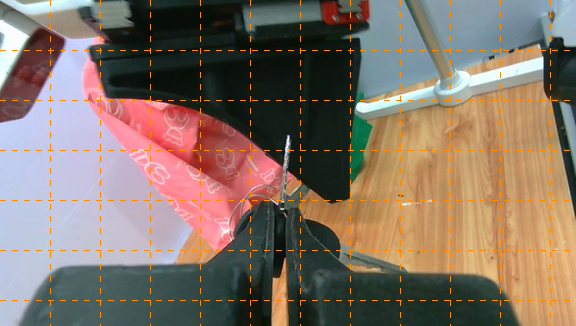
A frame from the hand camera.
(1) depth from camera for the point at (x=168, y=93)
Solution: Around 4.6 in
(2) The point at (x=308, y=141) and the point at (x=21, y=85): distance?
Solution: Around 4.6 in
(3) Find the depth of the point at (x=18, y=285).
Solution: Around 21.3 in
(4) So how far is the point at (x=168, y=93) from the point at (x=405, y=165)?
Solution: Around 18.1 in
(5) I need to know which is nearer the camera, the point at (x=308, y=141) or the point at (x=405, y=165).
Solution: The point at (x=308, y=141)
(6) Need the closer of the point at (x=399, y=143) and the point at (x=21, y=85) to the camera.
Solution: The point at (x=21, y=85)
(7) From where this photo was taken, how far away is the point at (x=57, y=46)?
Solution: Around 5.2 in
